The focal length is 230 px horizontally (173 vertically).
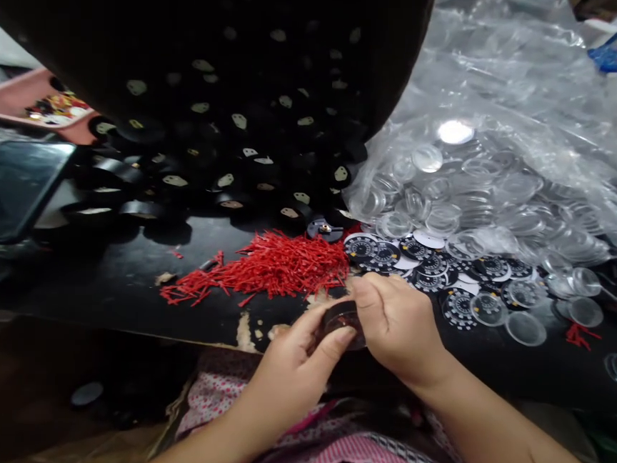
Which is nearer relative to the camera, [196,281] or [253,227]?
[196,281]

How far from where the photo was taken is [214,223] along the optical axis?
32.5 centimetres

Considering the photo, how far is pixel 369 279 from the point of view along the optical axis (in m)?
0.188

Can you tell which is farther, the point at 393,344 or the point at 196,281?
the point at 196,281

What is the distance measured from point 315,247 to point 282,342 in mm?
134

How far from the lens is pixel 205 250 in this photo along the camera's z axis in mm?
307

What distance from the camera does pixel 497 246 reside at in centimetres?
27.3

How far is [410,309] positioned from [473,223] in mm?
231

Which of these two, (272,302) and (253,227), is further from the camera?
(253,227)

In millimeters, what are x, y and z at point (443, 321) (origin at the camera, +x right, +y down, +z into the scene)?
(161, 145, 261)

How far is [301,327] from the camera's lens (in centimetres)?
19.4

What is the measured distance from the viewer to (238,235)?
319mm

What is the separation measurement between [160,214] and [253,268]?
0.156 m

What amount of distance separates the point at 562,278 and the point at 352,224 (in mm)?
317

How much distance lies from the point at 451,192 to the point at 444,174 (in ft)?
0.124

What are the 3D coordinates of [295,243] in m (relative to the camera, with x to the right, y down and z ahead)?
(-0.015, 0.019, 0.290)

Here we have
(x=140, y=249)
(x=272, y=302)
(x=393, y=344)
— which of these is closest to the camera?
(x=393, y=344)

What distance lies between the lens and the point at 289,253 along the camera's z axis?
0.909 feet

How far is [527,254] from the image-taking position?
281mm

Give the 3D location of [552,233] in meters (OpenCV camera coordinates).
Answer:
(0.347, 0.003, 0.291)

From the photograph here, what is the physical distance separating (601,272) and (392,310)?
39.8 cm

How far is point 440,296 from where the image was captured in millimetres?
272

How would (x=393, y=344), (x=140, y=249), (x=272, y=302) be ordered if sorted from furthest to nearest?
(x=140, y=249) > (x=272, y=302) > (x=393, y=344)
